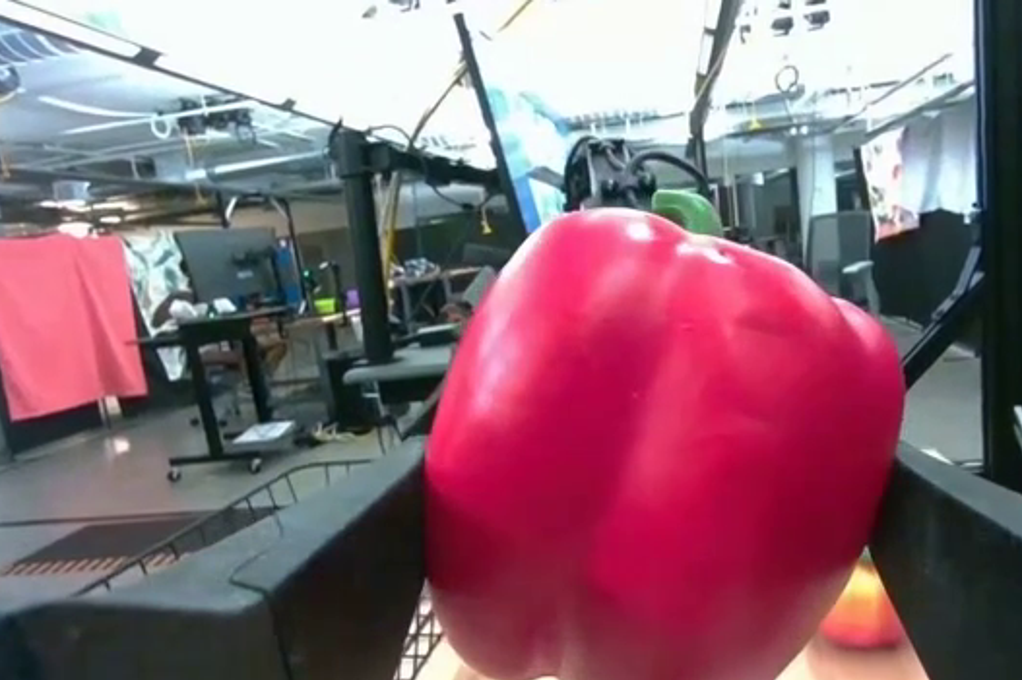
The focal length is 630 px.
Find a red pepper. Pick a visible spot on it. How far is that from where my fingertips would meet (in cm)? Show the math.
Where the fingertips would meet: pixel (651, 464), depth ≈ 11.0 cm
Red pepper: pixel (662, 442), depth ≈ 8.3 cm
Ahead = object depth - fingertip depth = 8.3 - 11.0 = -2.7 cm
Right of the fingertips ≈ -0.1 cm
Down from the fingertips ≈ -0.7 cm
Straight-line distance = √(ahead² + right² + down²) = √((-2.7)² + (-0.1)² + (-0.7)²) = 2.8 cm
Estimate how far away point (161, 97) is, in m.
4.837
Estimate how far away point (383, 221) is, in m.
1.104
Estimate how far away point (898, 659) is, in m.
0.436
